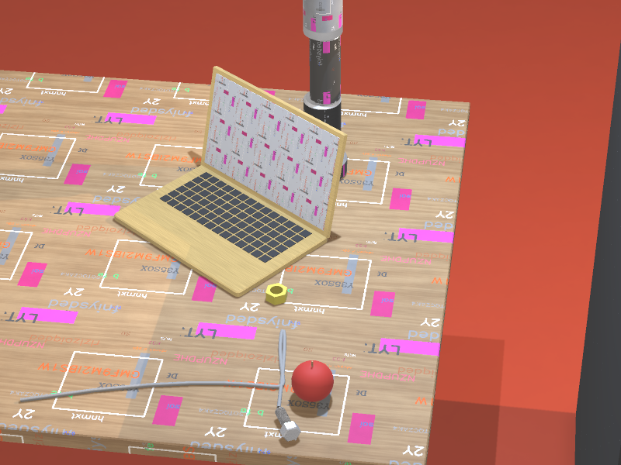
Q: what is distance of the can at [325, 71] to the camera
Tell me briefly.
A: Close to 2.79 m.
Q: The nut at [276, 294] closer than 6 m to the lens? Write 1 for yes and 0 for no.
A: 1
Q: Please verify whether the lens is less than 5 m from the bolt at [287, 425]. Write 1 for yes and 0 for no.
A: 1
